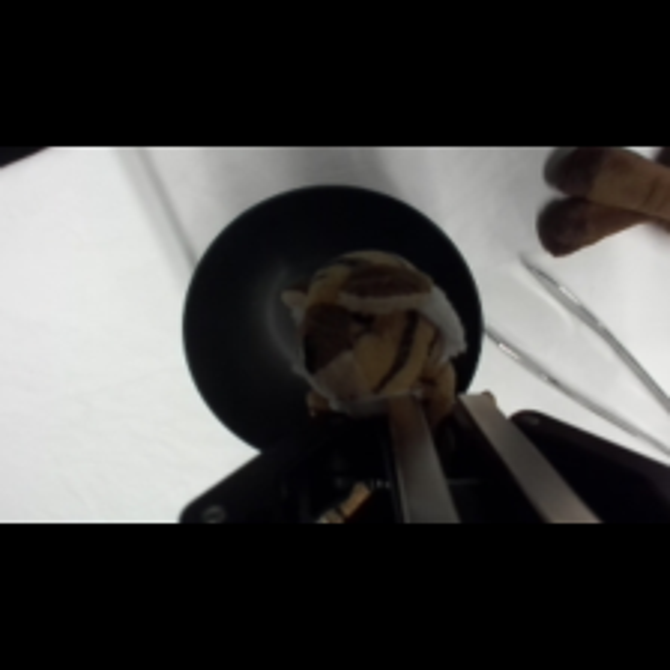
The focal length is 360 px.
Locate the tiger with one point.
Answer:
(372, 333)

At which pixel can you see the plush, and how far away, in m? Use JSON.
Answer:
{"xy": [599, 195], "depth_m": 0.218}

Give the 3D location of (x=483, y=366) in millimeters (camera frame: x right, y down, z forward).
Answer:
(115, 21, 284)

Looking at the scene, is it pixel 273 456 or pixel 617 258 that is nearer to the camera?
pixel 273 456

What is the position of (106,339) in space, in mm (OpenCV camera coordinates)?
(-177, 0, 279)

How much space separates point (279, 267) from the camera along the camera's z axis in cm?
25.4

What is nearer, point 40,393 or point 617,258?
point 617,258

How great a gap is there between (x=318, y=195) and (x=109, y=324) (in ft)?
0.633

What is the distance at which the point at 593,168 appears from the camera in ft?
0.696

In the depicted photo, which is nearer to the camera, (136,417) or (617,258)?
(617,258)

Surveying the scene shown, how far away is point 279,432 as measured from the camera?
0.816 feet

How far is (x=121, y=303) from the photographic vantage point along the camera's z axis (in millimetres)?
269

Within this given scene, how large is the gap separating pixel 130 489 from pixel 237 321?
207 millimetres

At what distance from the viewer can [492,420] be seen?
0.103 m

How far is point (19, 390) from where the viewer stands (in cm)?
29.4

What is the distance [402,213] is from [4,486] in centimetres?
41.4

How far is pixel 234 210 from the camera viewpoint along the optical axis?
0.247m

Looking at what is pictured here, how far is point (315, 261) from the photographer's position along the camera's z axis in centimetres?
25.2

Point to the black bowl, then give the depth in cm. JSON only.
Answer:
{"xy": [240, 321], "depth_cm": 25.1}

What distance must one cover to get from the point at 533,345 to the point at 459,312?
0.325ft
